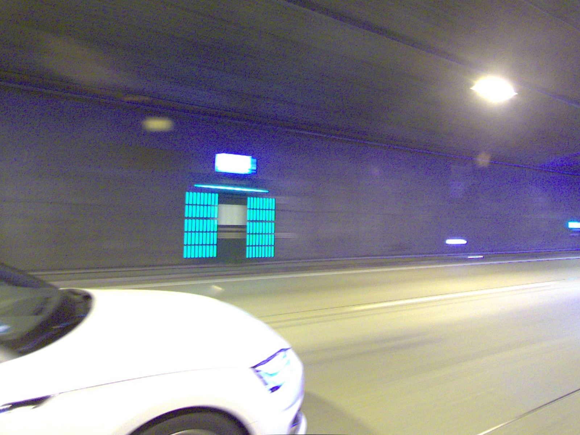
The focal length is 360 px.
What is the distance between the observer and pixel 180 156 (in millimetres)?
10038

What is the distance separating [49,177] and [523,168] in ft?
64.3

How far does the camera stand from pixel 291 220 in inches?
455

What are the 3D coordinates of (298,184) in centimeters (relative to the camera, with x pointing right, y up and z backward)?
(28, 105, -1174)

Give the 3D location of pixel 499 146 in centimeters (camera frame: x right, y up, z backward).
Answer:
(931, 302, -1537)

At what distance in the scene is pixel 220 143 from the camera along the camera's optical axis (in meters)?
10.6

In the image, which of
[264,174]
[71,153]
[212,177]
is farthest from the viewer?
[264,174]

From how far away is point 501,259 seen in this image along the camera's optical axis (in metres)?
13.4

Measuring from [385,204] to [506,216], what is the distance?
7.81 meters

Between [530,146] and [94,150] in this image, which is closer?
[94,150]

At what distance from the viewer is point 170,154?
9936 millimetres

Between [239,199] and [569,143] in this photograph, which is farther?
[569,143]

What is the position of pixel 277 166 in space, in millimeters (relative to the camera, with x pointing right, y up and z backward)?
(-389, 1556, -11402)

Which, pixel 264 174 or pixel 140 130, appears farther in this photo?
pixel 264 174

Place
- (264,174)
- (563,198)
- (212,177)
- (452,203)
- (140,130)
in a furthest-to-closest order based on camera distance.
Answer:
(563,198) → (452,203) → (264,174) → (212,177) → (140,130)

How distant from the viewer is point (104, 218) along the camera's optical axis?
9.16 m

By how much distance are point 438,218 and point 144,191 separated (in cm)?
1138

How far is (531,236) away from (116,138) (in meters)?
19.0

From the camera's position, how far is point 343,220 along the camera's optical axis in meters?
12.5

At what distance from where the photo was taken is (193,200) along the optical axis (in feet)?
33.3

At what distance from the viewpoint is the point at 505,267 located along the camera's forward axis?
35.8ft

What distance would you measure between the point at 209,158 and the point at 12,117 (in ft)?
14.6

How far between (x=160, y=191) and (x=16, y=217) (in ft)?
10.2
